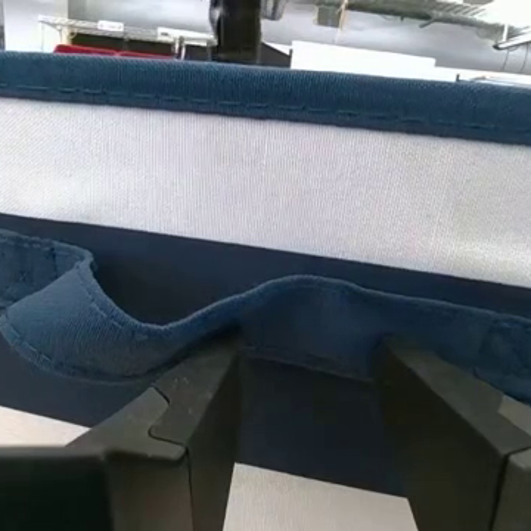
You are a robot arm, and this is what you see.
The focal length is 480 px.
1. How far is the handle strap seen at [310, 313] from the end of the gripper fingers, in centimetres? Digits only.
1.0
